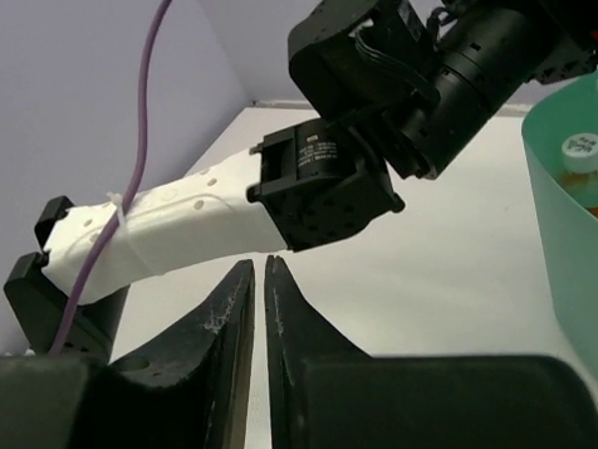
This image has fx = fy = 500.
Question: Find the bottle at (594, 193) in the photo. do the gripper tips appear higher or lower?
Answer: lower

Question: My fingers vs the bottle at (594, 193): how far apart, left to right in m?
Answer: 0.260 right

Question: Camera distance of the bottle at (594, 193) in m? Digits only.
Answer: 0.394

